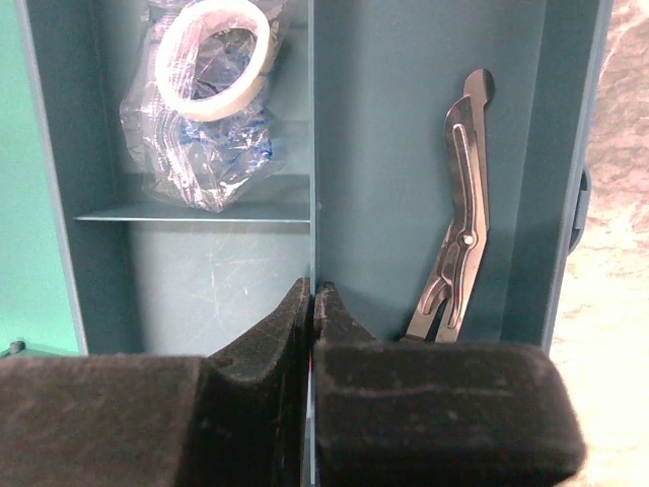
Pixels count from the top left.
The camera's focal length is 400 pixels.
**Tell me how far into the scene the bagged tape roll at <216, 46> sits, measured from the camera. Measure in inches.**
4.5 inches

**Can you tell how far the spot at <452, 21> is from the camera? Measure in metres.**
0.134 metres

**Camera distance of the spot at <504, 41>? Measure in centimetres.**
13.3 centimetres

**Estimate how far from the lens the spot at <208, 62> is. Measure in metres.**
0.115 metres

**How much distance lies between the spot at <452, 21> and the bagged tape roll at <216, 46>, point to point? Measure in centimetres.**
7.9 centimetres

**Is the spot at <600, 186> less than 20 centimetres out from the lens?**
no

